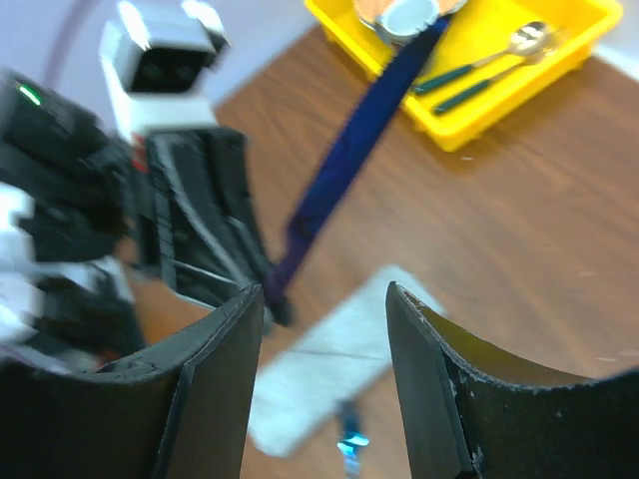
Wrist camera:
**Measure the spot at 46,274 to the spot at 294,61, straight line.
(A) 492 millimeters (B) 1066 millimeters (C) 2306 millimeters**
A

**The spot at 46,274 is how far from the camera?
(A) 271 millimeters (B) 466 millimeters**
B

**How far from the spot at 40,97 is the spot at 509,241?
(A) 214 millimeters (B) 441 millimeters (C) 1875 millimeters (D) 910 millimeters**
B

**The spot at 446,209 — depth?
(A) 481 millimeters (B) 263 millimeters (C) 882 millimeters**
A

**The spot at 331,239 and the spot at 509,241: which is further from the camera?
(A) the spot at 509,241 (B) the spot at 331,239**
B

**What's the camera's distance to the spot at 294,61?
(A) 242 millimeters (B) 669 millimeters (C) 403 millimeters**
B

**How much farther from the camera is the spot at 327,248 than the spot at 40,97?
(A) 597 millimeters (B) 62 millimeters (C) 131 millimeters (D) 280 millimeters**
D

